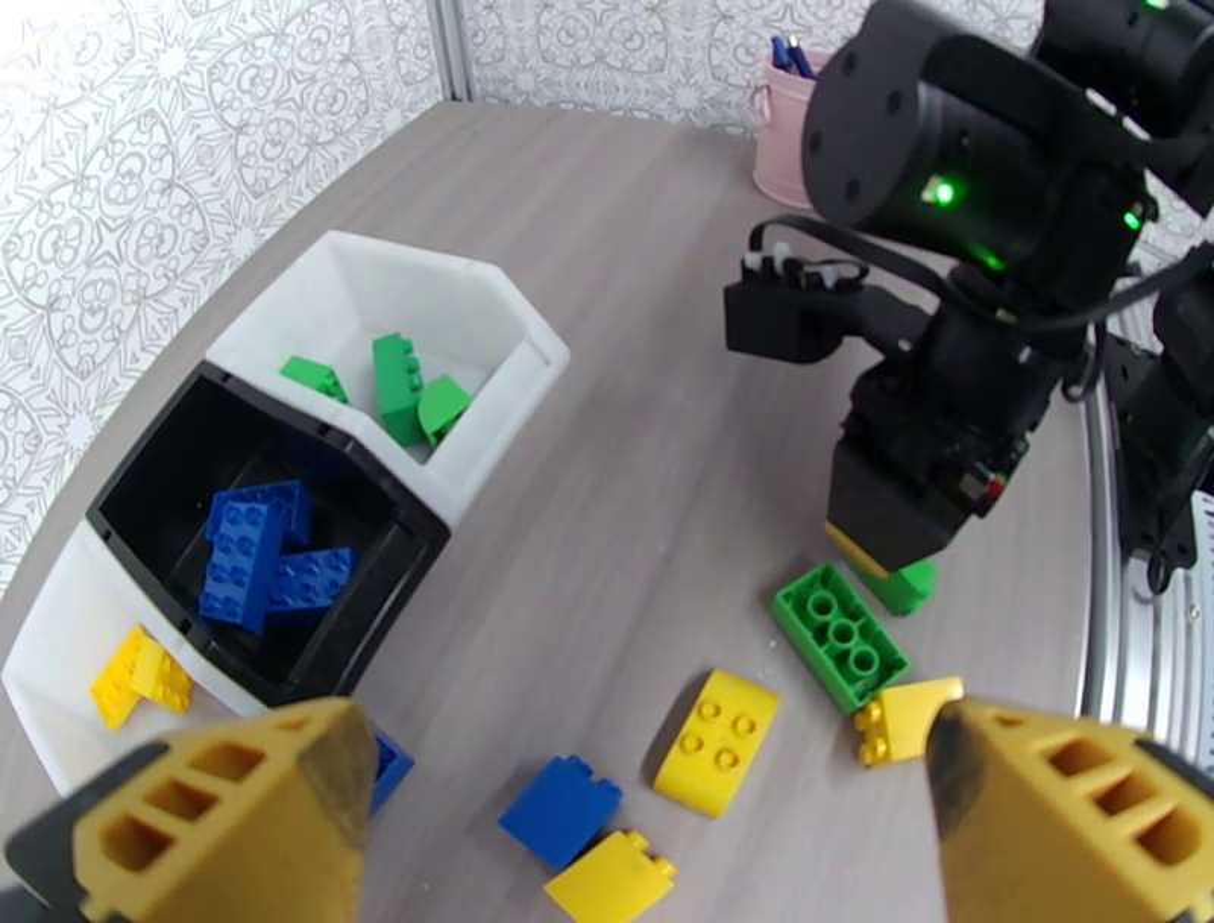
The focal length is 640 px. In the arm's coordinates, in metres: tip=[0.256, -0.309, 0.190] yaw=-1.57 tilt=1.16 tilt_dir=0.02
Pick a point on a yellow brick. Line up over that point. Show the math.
Yellow brick: at (710, 758)
Going straight down, the gripper lands at: (653, 828)
Error right in the picture ≈ 0.023 m
Error up in the picture ≈ 0.028 m
Picture right, in the arm's axes = (cos(yaw), sin(yaw)) = (cos(-1.57), sin(-1.57)) = (0.001, -1.000)
Picture up, in the arm's axes = (-sin(yaw), cos(yaw)) = (1.000, 0.001)
Move = error right · picture right + error up · picture up = 0.023 · (0.001, -1.000) + 0.028 · (1.000, 0.001) = (0.028, -0.023) m
New position = tip + move = (0.256, -0.309) + (0.028, -0.023) = (0.284, -0.332) m
Length of the move = √(0.028² + (-0.023)²) = 0.036 m
Lined up before the move (within 0.02 m)? 0.036 ≥ 0.02, so no
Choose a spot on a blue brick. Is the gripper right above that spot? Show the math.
Blue brick: at (562, 809)
Going straight down, the gripper lands at: (653, 828)
Error right in the picture ≈ -0.035 m
Error up in the picture ≈ 0.005 m
Picture right, in the arm's axes = (cos(yaw), sin(yaw)) = (cos(-1.57), sin(-1.57)) = (0.001, -1.000)
Picture up, in the arm's axes = (-sin(yaw), cos(yaw)) = (1.000, 0.001)
Move = error right · picture right + error up · picture up = -0.035 · (0.001, -1.000) + 0.005 · (1.000, 0.001) = (0.005, 0.035) m
New position = tip + move = (0.256, -0.309) + (0.005, 0.035) = (0.261, -0.274) m
Length of the move = √(0.005² + 0.035²) = 0.035 m
Lined up (within 0.02 m)? 0.035 ≥ 0.02, so no
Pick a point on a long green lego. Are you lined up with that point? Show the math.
Long green lego: at (827, 623)
Going straight down, the gripper lands at: (653, 828)
Error right in the picture ≈ 0.080 m
Error up in the picture ≈ 0.087 m
Picture right, in the arm's axes = (cos(yaw), sin(yaw)) = (cos(-1.57), sin(-1.57)) = (0.001, -1.000)
Picture up, in the arm's axes = (-sin(yaw), cos(yaw)) = (1.000, 0.001)
Move = error right · picture right + error up · picture up = 0.080 · (0.001, -1.000) + 0.087 · (1.000, 0.001) = (0.087, -0.080) m
New position = tip + move = (0.256, -0.309) + (0.087, -0.080) = (0.343, -0.389) m
Length of the move = √(0.087² + (-0.080)²) = 0.118 m
Lined up (within 0.02 m)? 0.118 ≥ 0.02, so no
